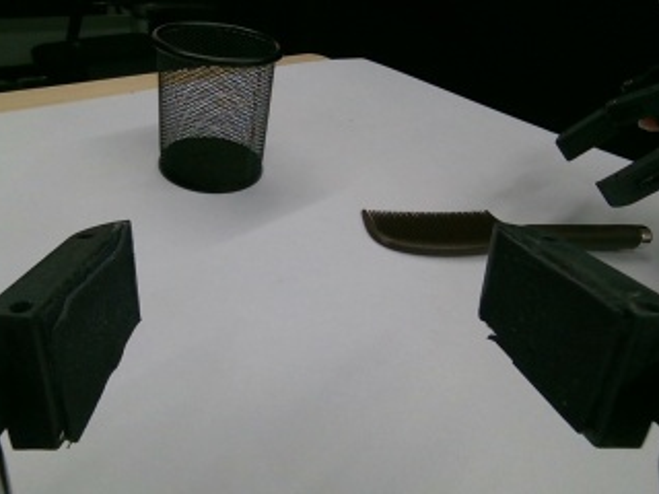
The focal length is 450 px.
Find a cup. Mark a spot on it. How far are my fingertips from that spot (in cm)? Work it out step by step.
Where the fingertips would meet: pixel (322, 272), depth ≈ 11.2 cm
Cup: pixel (229, 91), depth ≈ 28.9 cm
Forward = object depth - fingertip depth = 28.9 - 11.2 = 17.7 cm
Right of the fingertips ≈ -4.3 cm
Down from the fingertips ≈ -10.7 cm
Straight-line distance = √(forward² + right² + down²) = √(17.7² + (-4.3)² + (-10.7)²) = 21.1 cm
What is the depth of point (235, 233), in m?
0.299
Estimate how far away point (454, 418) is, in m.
0.210
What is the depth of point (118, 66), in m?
1.138
